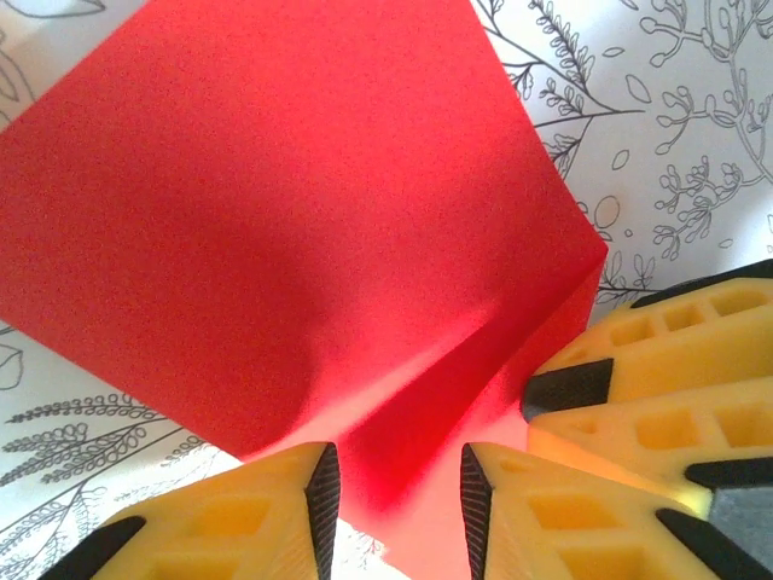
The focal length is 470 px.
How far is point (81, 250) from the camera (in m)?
0.077
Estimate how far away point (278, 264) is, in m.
0.092
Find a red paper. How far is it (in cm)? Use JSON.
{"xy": [294, 222], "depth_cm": 9.1}
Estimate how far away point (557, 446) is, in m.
0.097
